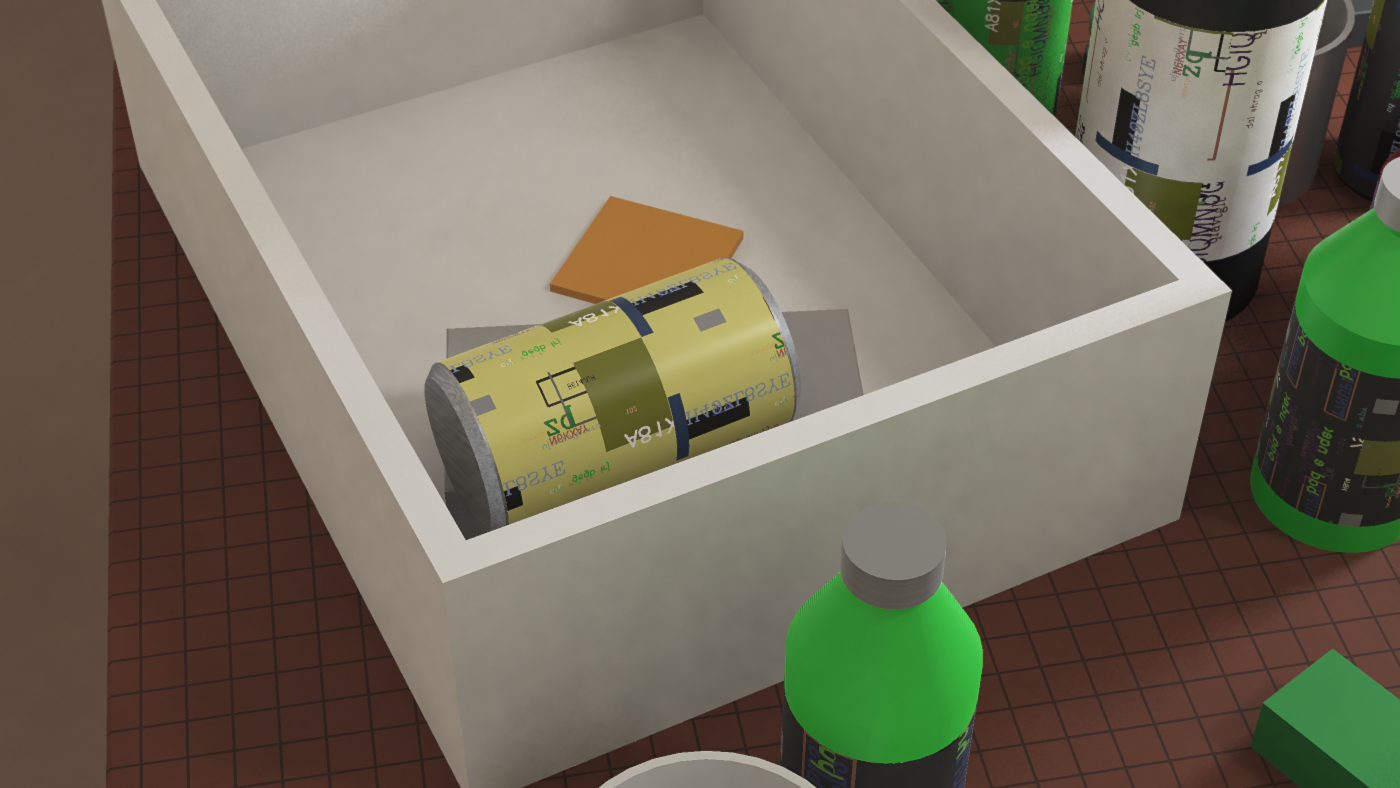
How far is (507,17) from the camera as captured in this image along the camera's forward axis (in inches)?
40.86

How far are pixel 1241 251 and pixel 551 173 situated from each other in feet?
1.024

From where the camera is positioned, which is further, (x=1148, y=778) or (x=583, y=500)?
(x=1148, y=778)

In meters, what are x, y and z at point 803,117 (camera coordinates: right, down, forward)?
(0.049, -0.130, 1.023)

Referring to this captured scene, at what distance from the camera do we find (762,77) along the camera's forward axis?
105.1 centimetres

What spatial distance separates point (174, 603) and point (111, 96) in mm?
1599

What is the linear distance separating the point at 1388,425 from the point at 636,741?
0.296 m

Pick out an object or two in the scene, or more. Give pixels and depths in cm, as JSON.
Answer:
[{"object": "can", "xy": [612, 392], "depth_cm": 74.8}, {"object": "tile", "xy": [639, 250], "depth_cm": 95.7}]

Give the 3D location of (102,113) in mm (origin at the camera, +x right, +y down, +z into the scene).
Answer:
(-629, -295, 2291)

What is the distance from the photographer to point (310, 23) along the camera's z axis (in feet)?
3.243

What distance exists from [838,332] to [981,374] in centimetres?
12.2

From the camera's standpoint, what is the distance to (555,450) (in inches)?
29.19

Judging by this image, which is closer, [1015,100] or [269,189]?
[1015,100]

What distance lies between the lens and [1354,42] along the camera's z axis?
1.075 m

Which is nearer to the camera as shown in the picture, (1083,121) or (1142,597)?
(1142,597)

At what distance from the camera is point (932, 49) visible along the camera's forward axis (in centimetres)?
88.5

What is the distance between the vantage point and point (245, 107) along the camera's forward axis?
1001 mm

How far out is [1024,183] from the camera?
0.852 m
